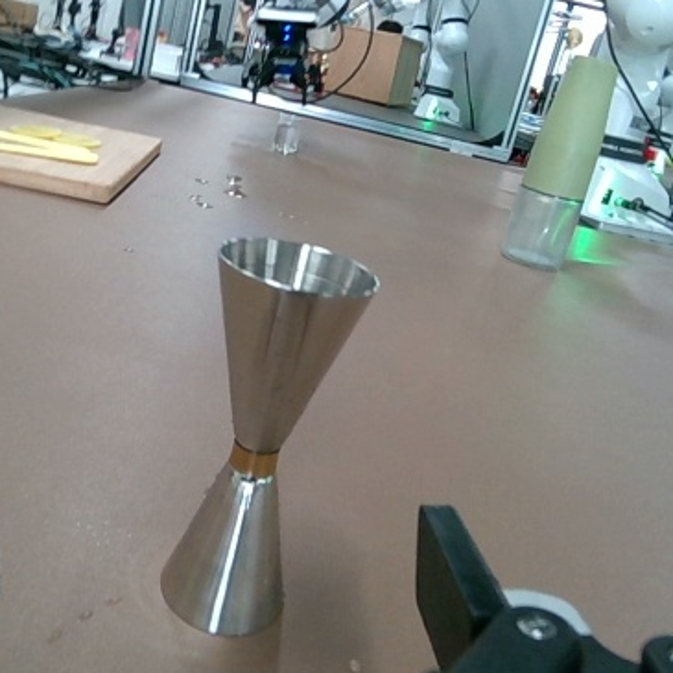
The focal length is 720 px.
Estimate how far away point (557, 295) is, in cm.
70.4
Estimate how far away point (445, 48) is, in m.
3.047
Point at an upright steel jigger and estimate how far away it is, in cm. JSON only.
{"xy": [273, 423], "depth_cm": 21.3}
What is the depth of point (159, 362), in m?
0.382
